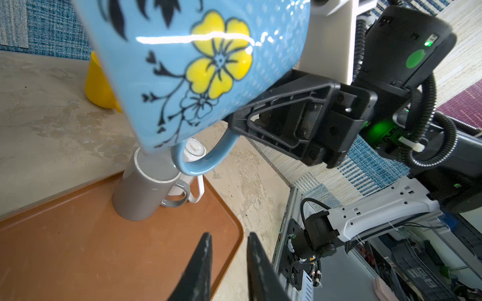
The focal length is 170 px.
Counting the blue mug at (191, 58) and the yellow mug at (99, 93), how many lie further left in the image than the yellow mug at (99, 93): none or one? none
In the camera image, does the yellow mug at (99, 93) fail to be on the gripper's right? yes
